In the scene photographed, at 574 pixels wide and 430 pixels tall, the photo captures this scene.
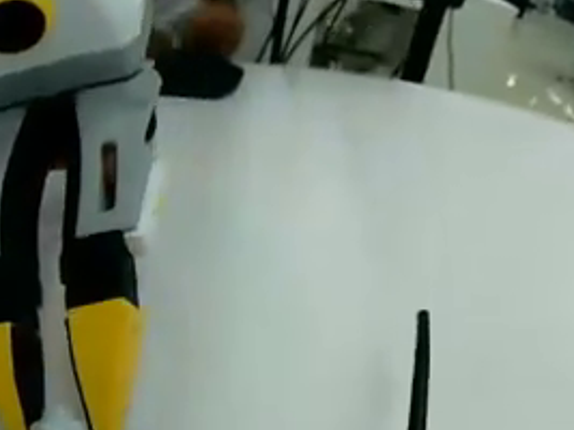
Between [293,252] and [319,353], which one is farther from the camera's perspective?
[293,252]

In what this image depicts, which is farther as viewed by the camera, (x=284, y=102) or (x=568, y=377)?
(x=284, y=102)

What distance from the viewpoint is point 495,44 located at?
1660 mm

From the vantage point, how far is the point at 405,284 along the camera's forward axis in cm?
26.0

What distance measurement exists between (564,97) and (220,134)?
398.6 centimetres

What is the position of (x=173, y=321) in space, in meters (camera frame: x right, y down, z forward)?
(-0.059, 0.051, 0.224)

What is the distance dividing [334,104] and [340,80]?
0.246 feet

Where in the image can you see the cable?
(418,418)

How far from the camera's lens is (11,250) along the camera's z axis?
0.468ft

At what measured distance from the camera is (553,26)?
4.430 meters

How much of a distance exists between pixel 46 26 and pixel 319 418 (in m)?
0.190

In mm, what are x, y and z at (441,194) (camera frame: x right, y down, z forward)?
(119, -19, 343)

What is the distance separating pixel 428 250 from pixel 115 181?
20.7 centimetres

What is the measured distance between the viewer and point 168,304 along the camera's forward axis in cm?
23.3

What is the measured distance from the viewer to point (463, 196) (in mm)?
346

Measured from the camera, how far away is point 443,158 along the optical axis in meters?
0.394

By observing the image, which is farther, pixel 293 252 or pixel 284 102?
pixel 284 102

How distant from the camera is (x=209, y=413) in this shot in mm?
185
